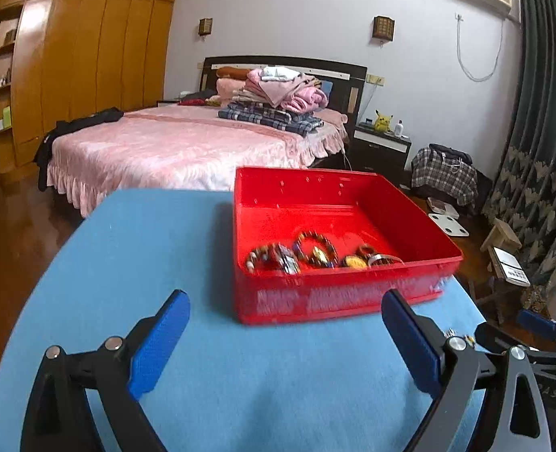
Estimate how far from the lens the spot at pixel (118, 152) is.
70.8 centimeters
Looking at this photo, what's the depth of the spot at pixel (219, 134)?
99.8 centimeters
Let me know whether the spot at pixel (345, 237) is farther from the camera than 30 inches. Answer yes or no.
no
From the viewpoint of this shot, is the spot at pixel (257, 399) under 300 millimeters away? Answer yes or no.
yes
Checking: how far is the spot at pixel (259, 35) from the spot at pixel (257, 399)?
293.7 centimeters
